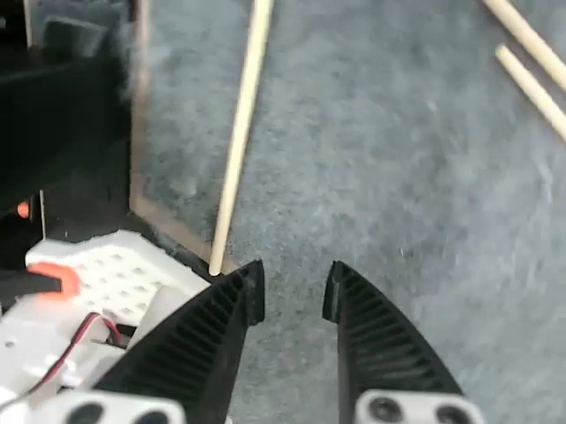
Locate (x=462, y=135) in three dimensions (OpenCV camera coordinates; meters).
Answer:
(0.074, -0.034, 0.175)

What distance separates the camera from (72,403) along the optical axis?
0.071 meters

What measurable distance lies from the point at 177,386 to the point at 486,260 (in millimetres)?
171

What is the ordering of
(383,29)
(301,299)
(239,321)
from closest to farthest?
(239,321)
(383,29)
(301,299)

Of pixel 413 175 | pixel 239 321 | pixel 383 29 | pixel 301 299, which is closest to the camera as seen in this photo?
pixel 239 321

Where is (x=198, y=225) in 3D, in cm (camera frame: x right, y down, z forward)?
(-4.5, 0.6, 19.2)

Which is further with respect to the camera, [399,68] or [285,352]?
[285,352]

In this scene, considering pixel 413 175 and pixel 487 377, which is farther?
pixel 487 377

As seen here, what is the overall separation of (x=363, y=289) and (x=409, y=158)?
83mm

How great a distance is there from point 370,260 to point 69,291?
151 mm

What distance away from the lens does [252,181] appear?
7.22 inches

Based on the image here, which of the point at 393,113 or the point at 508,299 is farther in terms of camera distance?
the point at 508,299

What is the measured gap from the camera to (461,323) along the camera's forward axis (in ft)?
0.720

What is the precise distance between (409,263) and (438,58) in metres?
0.097

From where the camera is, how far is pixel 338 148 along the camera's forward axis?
17.7cm

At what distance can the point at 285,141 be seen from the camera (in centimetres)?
17.6

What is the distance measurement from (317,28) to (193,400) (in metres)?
0.137

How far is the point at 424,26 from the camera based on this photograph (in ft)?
0.514

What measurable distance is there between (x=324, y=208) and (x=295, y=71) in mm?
63

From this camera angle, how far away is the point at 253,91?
16.2cm

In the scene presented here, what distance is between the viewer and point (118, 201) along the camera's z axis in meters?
0.185

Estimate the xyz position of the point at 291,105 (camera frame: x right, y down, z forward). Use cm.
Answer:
(0.0, -4.5, 16.9)

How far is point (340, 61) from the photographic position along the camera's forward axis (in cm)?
16.2
